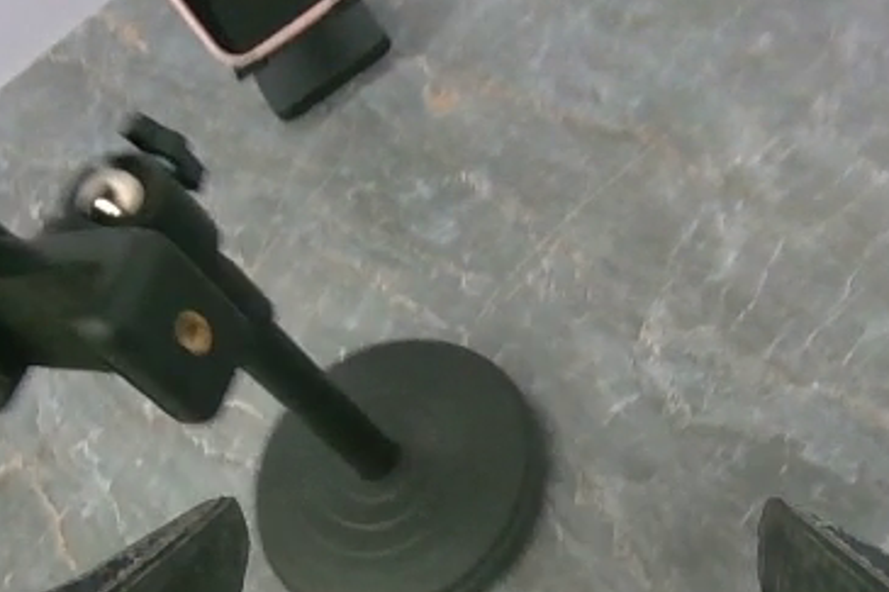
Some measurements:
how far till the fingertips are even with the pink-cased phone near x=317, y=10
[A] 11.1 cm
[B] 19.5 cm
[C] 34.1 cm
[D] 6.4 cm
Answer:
C
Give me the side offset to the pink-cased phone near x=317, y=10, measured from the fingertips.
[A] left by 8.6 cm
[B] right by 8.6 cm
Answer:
A
